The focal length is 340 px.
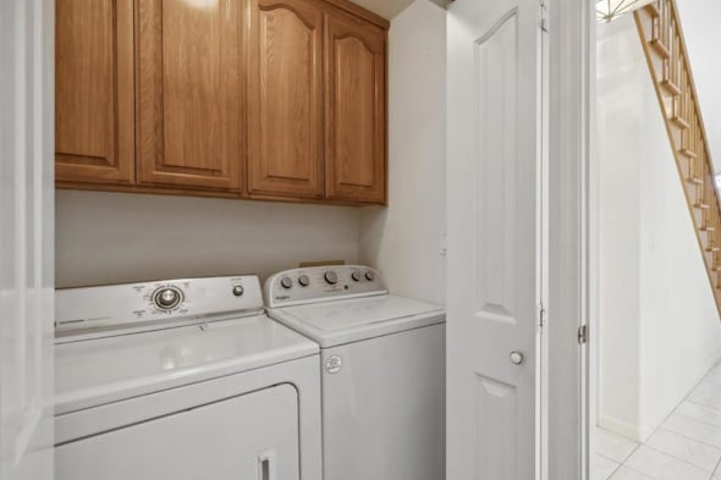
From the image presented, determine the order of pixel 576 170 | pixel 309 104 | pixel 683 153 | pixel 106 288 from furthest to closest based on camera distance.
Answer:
pixel 683 153
pixel 309 104
pixel 106 288
pixel 576 170

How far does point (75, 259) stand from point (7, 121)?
125cm

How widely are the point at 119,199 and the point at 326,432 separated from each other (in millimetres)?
1293

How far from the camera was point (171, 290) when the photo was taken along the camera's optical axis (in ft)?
4.56

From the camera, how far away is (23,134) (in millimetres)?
496

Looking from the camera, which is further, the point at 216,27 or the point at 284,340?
the point at 216,27

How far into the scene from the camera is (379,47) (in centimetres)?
192

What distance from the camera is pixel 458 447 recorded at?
116cm

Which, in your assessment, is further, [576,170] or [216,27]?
[216,27]

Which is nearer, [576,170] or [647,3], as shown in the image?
[576,170]

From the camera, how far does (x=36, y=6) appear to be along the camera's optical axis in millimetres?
552

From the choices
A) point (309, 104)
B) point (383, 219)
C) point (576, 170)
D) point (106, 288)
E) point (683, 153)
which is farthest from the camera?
point (683, 153)

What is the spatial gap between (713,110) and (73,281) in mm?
7577

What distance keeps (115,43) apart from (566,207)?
5.31ft

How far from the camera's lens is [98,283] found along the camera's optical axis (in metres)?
1.47

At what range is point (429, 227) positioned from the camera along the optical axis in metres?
1.71

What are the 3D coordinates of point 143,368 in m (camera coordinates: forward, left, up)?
(0.94, 0.58, -0.34)

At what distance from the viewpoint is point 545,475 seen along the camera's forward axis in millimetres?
987

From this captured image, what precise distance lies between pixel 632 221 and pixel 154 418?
2.43m

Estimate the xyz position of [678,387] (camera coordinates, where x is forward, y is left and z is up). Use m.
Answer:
(2.37, -2.28, -1.06)

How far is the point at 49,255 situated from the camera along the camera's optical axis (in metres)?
0.67

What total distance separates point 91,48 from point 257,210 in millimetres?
897

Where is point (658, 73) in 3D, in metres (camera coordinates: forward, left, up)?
(2.15, -1.90, 1.06)
